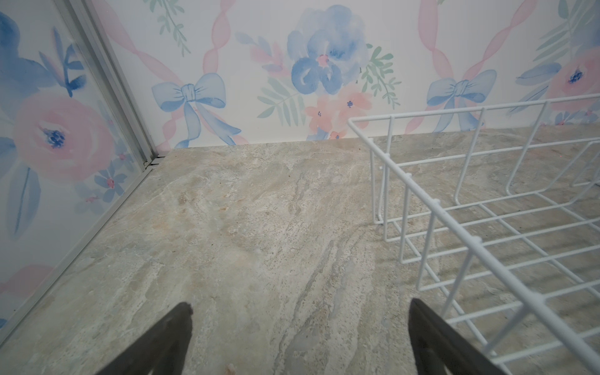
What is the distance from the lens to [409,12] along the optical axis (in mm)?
375

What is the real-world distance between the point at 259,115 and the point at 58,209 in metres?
0.35

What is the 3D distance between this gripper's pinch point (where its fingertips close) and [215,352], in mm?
116

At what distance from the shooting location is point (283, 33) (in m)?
0.38

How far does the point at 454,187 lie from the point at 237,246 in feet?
1.05

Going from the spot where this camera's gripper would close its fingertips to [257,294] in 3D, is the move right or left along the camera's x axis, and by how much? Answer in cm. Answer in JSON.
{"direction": "left", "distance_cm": 3.5}

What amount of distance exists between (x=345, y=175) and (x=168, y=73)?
374mm

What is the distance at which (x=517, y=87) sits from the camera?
0.46 m

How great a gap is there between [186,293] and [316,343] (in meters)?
0.13

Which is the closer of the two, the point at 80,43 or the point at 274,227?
the point at 274,227

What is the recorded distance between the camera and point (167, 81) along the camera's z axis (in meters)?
0.41

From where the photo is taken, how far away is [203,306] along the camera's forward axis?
0.19 meters

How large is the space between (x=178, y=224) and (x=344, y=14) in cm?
42.0

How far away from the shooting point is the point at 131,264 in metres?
0.23

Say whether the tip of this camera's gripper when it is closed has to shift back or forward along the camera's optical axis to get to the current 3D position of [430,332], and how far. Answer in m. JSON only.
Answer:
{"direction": "back", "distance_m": 0.017}

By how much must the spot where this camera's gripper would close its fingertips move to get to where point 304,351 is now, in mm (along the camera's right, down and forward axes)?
(8, 65, 69)

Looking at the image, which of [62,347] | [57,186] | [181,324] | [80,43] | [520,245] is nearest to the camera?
[181,324]

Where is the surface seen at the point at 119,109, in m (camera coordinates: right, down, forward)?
(-0.333, -0.146, 0.399)

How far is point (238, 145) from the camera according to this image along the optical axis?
445 millimetres

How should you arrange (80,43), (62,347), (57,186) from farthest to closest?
(80,43), (57,186), (62,347)

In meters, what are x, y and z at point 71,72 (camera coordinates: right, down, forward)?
(-0.348, -0.175, 0.328)

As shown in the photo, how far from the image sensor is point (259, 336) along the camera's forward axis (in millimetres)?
173

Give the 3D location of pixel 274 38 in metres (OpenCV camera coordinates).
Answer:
(-0.037, -0.260, 0.381)

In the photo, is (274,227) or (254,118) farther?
(254,118)

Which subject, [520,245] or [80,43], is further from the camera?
[80,43]

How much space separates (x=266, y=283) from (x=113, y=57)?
0.46m

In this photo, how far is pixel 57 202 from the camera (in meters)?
0.30
